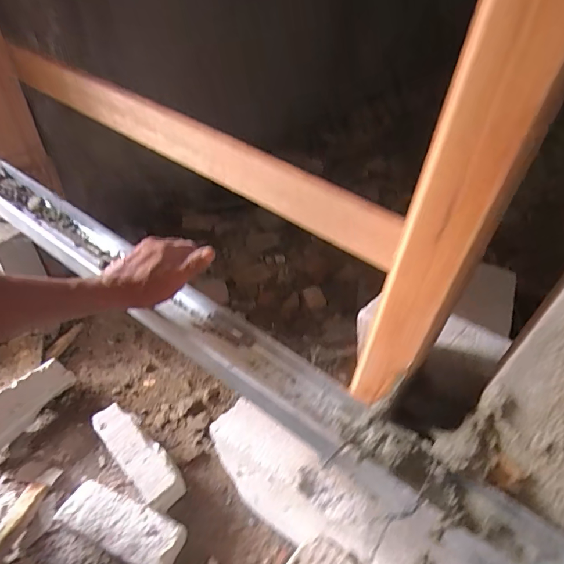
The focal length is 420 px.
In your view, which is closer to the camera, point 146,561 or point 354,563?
point 354,563

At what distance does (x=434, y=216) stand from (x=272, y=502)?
51.3 cm

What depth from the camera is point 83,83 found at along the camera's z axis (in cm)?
63.2

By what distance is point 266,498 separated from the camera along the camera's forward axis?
0.623 meters

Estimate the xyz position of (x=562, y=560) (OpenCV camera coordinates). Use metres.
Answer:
(0.267, 0.265, 0.370)

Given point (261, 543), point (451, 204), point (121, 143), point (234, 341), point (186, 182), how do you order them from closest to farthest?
point (451, 204) → point (234, 341) → point (261, 543) → point (121, 143) → point (186, 182)

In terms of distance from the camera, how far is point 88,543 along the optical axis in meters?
0.639

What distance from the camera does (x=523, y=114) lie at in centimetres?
23.6

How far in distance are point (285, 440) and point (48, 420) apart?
0.491m

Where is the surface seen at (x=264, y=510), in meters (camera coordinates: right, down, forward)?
(-0.027, 0.361, 0.641)

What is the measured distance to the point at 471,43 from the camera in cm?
24.3

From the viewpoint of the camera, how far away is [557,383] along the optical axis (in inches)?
12.46

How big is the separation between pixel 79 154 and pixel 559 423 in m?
1.028

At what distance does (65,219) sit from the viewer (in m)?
0.666

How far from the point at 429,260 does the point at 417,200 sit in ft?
0.149

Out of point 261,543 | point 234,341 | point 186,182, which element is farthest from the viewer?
point 186,182

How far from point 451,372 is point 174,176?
831 millimetres

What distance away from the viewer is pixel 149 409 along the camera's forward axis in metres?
0.801

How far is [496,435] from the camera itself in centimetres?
38.3

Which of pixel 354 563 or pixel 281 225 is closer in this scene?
pixel 354 563

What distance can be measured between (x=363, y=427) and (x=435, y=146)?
30.4 cm

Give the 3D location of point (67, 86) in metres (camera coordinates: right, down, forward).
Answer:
(-0.304, -0.276, 0.649)

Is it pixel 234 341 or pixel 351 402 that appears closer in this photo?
pixel 351 402
